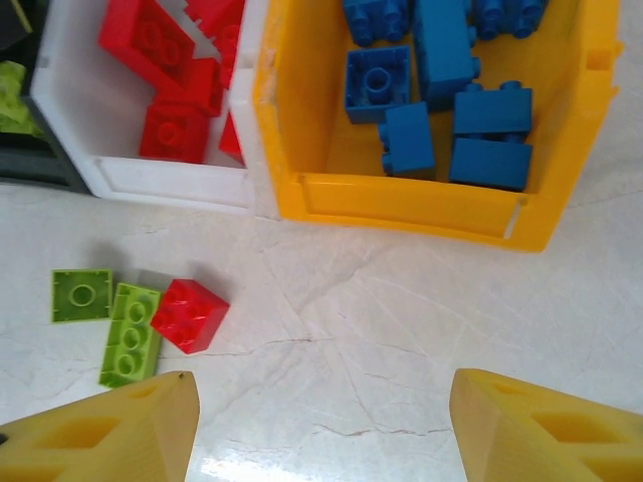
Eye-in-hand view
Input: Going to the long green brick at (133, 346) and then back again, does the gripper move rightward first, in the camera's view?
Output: no
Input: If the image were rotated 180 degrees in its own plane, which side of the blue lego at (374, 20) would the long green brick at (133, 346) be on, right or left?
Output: right
